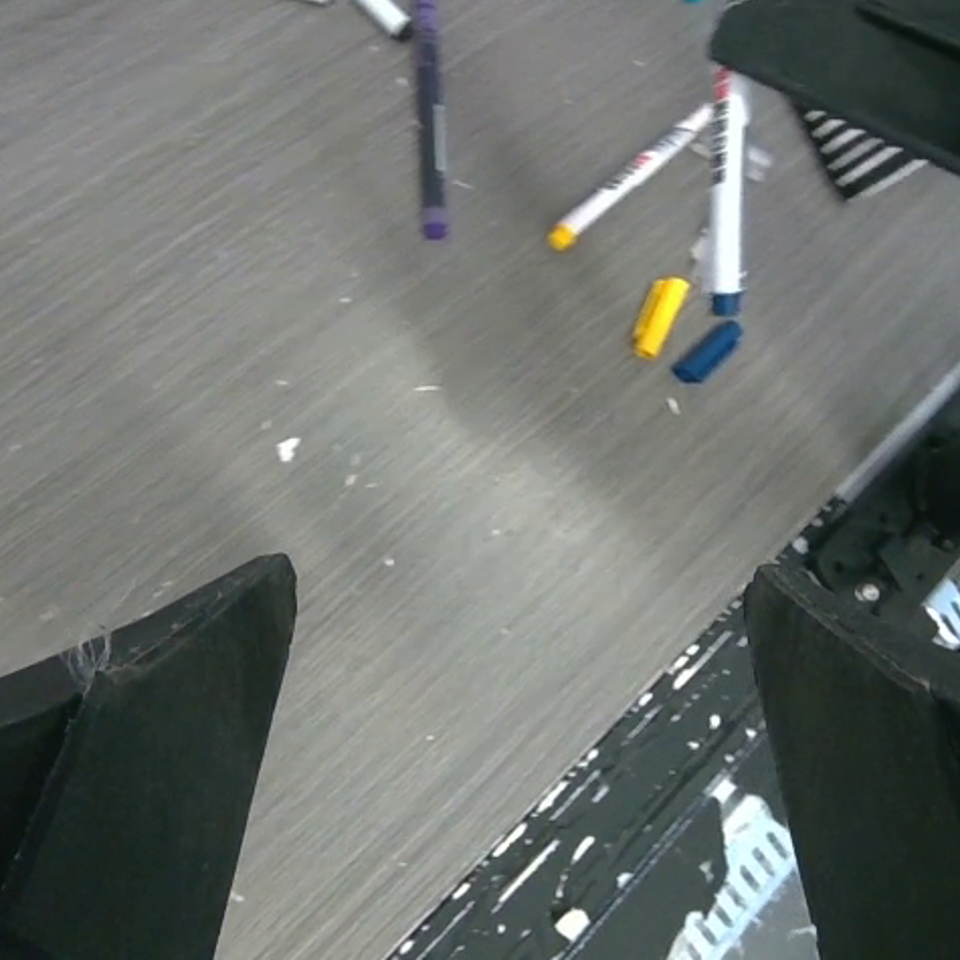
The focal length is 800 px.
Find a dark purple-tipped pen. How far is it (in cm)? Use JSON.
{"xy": [435, 190], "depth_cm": 34.5}
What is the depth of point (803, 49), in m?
0.194
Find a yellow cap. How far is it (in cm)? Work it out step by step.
Pixel: (665, 302)
Edges: (638, 356), (676, 277)
Size in pixels = sqrt((676 - 638)^2 + (356 - 277)^2) = 88 px
Real size ≈ 4.3 cm
Distance = focal length * real size / size in pixels = 800 * 4.3 / 88 = 39.1 cm
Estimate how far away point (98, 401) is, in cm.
29.8
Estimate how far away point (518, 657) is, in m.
0.355
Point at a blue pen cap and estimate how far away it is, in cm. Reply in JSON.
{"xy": [722, 338], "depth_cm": 39.2}
